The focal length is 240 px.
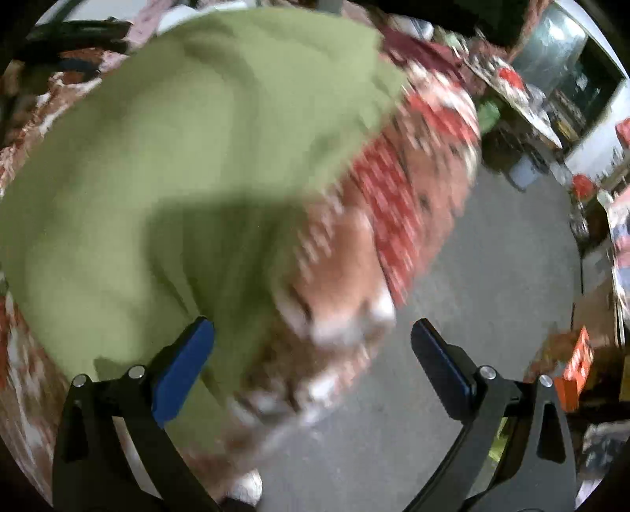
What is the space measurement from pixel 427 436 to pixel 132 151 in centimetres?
98.9

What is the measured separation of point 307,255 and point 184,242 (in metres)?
0.07

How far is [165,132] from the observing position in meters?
0.11

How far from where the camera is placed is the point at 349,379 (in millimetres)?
178

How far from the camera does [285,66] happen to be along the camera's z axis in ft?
0.43

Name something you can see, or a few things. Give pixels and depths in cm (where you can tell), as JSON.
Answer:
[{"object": "orange box", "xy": [575, 366]}, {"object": "blanket", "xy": [394, 197], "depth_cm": 17.7}, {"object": "green garment", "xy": [177, 158], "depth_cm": 10.6}]

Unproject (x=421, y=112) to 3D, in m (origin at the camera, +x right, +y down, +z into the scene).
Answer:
(0.107, -0.143, 0.196)

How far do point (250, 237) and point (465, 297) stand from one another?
1000 millimetres

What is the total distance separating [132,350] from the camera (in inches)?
3.33

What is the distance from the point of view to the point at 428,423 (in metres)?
0.62

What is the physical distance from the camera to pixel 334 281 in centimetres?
15.8

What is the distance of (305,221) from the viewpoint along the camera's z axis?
0.445 feet

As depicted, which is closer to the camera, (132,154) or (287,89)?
(132,154)

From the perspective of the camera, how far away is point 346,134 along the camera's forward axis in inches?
5.38

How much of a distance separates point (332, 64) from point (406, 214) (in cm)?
13.2

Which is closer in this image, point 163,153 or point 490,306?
point 163,153

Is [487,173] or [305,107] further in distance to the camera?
[487,173]

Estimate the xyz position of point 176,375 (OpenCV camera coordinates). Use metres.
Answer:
(-0.049, 0.043, 0.069)
